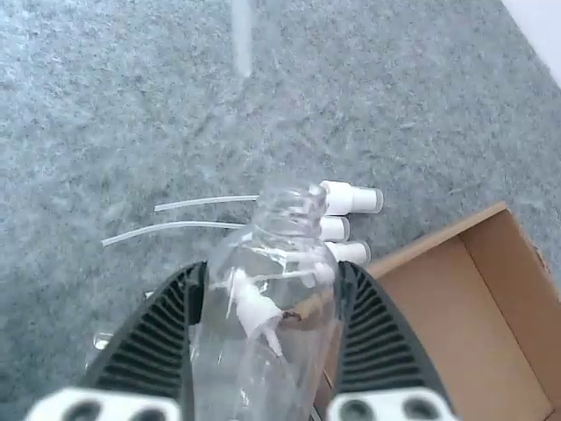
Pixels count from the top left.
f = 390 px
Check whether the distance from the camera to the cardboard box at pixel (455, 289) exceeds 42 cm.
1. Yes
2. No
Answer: 2.
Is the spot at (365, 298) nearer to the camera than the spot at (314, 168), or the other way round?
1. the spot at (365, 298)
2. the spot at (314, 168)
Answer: 1.
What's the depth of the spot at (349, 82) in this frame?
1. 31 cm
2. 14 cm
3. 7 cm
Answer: 1.
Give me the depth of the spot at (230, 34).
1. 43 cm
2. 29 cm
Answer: 2.
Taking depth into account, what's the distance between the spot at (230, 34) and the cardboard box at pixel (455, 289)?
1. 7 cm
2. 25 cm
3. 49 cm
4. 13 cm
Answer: 2.
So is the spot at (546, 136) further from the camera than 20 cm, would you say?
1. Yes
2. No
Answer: 1.
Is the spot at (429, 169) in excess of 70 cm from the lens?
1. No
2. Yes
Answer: 1.
